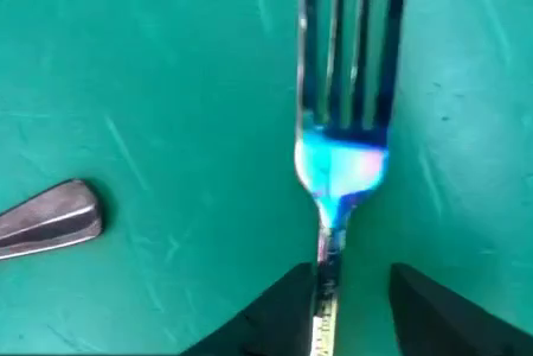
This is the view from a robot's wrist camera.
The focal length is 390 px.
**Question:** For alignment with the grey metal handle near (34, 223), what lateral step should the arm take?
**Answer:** left 3.5 inches

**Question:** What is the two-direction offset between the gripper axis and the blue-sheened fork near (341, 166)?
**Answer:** left 0.2 inches; up 1.4 inches

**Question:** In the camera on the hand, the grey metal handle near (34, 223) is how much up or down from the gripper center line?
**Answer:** up 0.6 inches

